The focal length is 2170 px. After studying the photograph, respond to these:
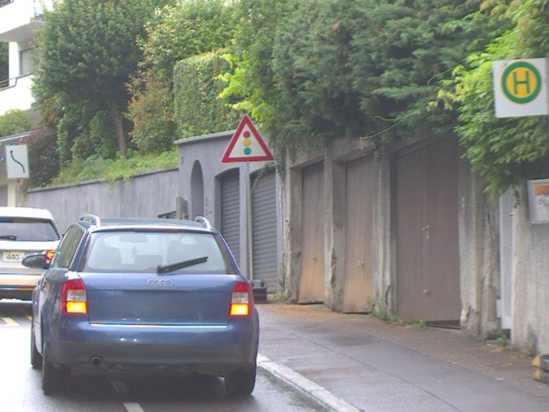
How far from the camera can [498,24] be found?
21.0 metres

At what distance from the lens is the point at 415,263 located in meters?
26.6

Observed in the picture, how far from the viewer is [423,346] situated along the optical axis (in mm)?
21952

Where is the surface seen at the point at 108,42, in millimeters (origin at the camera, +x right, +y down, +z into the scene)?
(-4006, -3928, 52657)

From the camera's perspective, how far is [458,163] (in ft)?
79.5

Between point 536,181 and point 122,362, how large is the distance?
16.3ft

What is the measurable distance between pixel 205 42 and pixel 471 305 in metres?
26.5

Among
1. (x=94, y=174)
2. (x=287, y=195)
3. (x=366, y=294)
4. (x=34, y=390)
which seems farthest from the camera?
(x=94, y=174)

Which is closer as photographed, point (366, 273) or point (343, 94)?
point (343, 94)

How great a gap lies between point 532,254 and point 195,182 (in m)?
22.3

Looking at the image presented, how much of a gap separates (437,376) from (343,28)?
5772 mm

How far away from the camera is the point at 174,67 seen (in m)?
49.6

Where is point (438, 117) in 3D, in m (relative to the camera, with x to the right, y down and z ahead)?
(1.62, -0.87, 21.60)

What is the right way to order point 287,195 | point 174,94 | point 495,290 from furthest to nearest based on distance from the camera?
point 174,94 > point 287,195 > point 495,290

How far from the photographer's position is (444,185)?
24915mm

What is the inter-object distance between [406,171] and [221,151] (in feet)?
44.0

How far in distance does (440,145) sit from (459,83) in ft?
12.6

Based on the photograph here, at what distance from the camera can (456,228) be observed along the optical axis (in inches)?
960

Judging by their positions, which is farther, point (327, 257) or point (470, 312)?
point (327, 257)

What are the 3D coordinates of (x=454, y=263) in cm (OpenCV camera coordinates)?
(201, 63, 2420)

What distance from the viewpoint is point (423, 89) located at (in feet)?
71.5

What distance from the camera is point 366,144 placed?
29025 millimetres

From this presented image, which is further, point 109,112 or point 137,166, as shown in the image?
point 109,112
